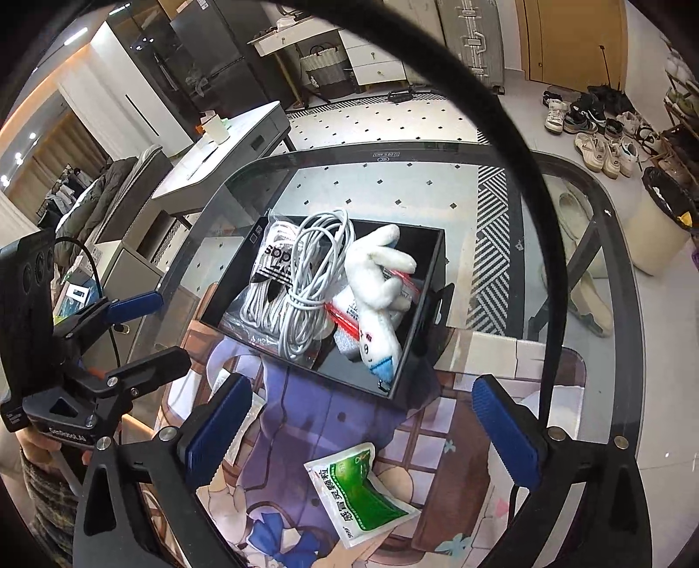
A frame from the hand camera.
depth reading for pixel (482, 387) ... 10.1 centimeters
pixel (237, 331) distance from pixel (361, 90) ... 199.9 centimeters
camera distance difference pixel (365, 106) vs pixel (431, 412) ... 118.6 centimeters
camera distance pixel (361, 90) minus pixel (235, 274) ... 125.3 centimeters
measured depth of pixel (237, 331) ... 22.4 centimeters
distance from camera to pixel (425, 315) ... 16.6 centimeters
pixel (431, 412) / pixel (425, 315) distance ... 8.2 centimeters
